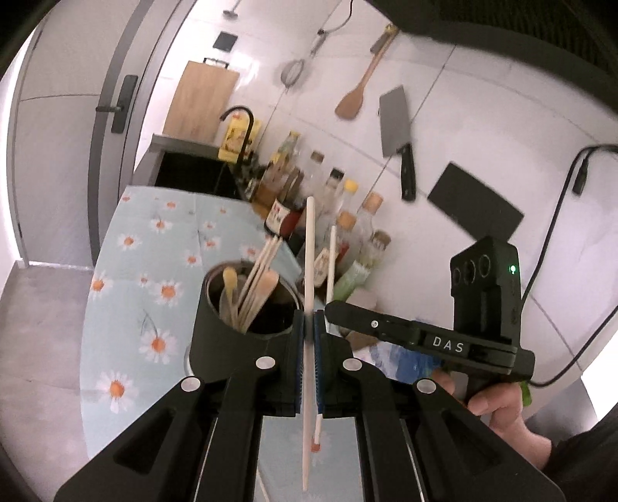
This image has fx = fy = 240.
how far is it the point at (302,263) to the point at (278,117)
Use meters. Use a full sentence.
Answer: The real-world distance between the point at (302,263) and the point at (278,117) is approximately 0.752 meters.
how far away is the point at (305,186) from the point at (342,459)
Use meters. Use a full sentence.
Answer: The Euclidean distance from the point at (342,459) to the point at (305,186) measures 0.596 meters.
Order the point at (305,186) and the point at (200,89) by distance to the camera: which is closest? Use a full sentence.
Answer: Between the point at (200,89) and the point at (305,186), the nearer to the camera turns out to be the point at (305,186).
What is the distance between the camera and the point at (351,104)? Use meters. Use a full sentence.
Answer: From the lens, the point at (351,104) is about 0.566 meters away.
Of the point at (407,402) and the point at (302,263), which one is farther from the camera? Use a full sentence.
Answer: Ranking the point at (302,263) and the point at (407,402) by depth, the farther comes out as the point at (302,263).
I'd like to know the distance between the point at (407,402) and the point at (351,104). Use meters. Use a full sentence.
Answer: The real-world distance between the point at (407,402) and the point at (351,104) is approximately 0.701 meters.
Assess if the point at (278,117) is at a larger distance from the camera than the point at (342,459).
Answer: yes
